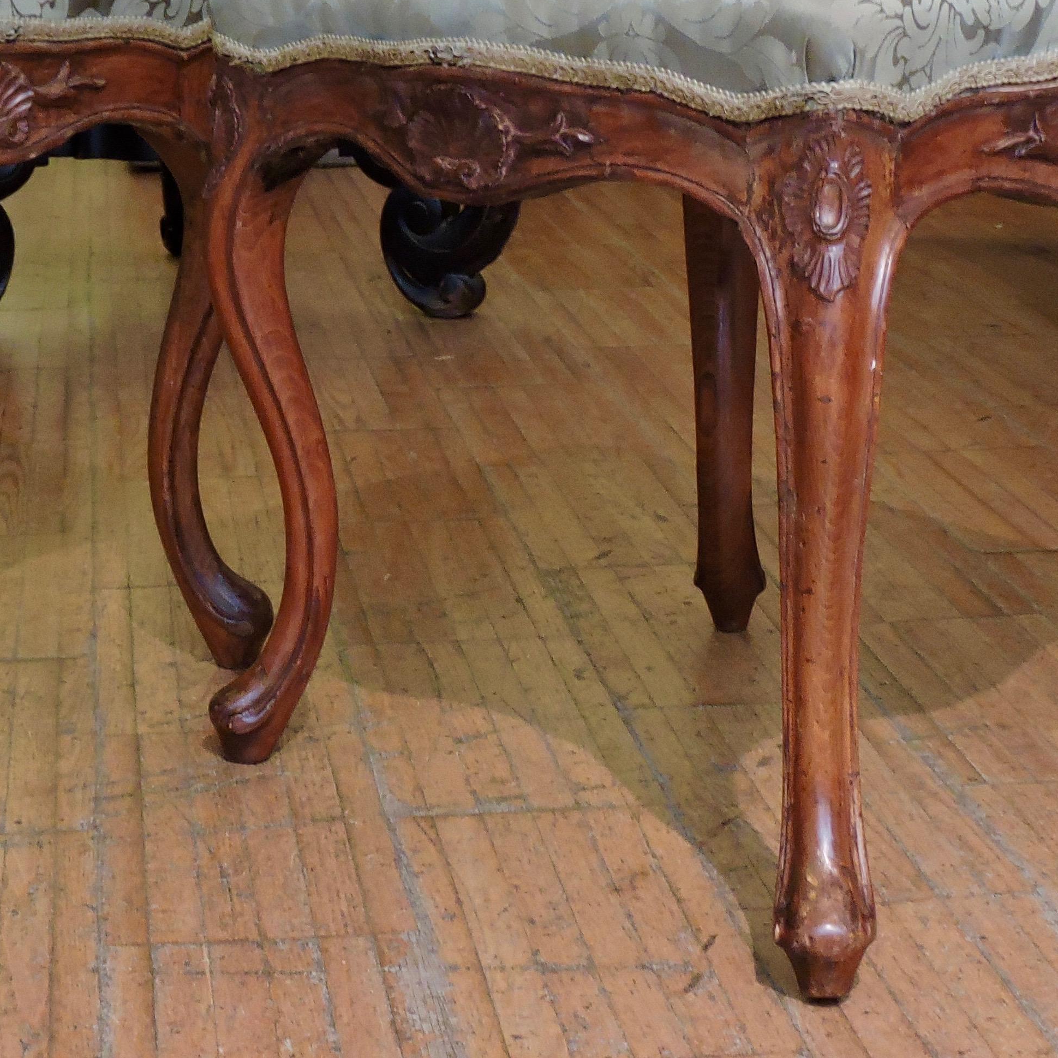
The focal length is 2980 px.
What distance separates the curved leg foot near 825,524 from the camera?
1.4 m
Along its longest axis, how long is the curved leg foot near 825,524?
0.4 m
